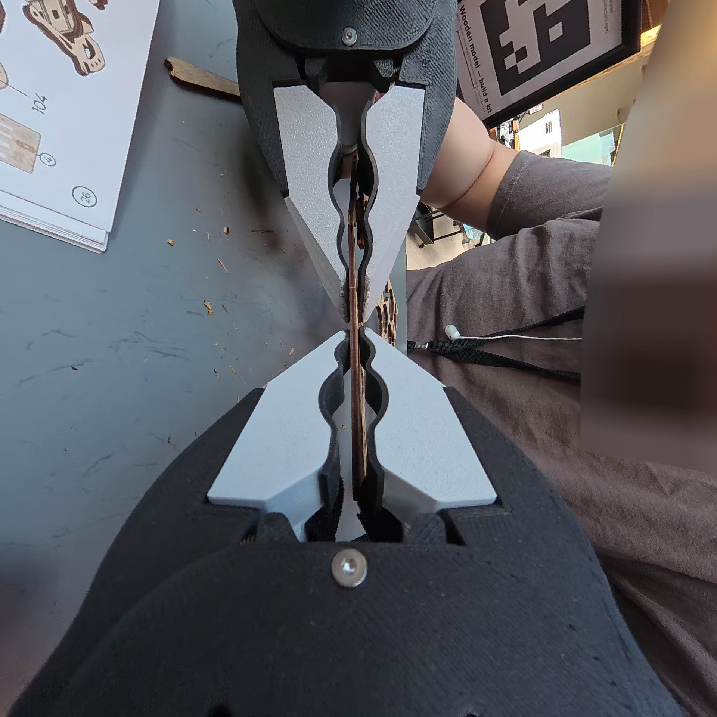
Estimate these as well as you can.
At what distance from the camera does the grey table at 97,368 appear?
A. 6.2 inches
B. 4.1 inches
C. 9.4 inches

B.

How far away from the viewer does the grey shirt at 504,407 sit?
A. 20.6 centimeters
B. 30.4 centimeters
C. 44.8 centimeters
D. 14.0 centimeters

B.

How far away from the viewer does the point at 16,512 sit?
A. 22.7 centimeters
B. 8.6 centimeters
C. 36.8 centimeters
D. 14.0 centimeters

B.

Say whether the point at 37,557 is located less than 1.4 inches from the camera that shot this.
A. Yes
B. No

B.

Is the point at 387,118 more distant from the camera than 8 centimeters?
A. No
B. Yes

B.

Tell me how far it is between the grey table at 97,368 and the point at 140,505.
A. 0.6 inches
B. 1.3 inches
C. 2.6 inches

C.

